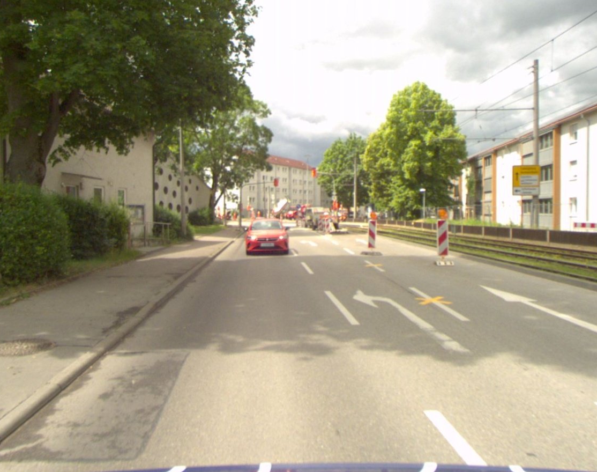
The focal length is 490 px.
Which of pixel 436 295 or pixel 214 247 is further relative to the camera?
pixel 214 247

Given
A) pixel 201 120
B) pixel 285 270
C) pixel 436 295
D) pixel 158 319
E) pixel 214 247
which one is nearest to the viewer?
pixel 158 319

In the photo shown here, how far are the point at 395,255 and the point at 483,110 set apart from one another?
14096 mm

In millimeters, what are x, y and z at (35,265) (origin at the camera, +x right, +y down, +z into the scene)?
(-5059, 558, 8990)

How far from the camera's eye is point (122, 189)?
75.4ft

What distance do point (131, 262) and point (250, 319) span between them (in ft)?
28.8

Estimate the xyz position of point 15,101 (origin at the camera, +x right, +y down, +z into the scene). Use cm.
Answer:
(-636, -301, 1038)

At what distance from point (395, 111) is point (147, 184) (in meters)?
41.8

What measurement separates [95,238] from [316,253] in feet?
31.8

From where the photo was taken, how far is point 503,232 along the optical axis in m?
28.8

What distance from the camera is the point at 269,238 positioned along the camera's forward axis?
18.7 meters

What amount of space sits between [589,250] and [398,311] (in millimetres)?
15738

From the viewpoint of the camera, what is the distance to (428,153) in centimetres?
5831

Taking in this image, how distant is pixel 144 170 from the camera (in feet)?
83.6

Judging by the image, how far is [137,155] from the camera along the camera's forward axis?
24.5 metres

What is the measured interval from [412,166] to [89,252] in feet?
158

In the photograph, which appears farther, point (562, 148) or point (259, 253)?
point (562, 148)

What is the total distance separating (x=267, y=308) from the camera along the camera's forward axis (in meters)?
8.93

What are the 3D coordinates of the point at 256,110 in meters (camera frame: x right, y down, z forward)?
(-5.33, -15.04, 57.92)

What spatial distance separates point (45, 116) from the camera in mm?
11036

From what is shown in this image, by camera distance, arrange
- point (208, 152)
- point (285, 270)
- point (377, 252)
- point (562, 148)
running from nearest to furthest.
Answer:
point (285, 270)
point (377, 252)
point (562, 148)
point (208, 152)

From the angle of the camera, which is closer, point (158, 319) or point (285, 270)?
point (158, 319)

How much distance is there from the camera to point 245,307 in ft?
29.4
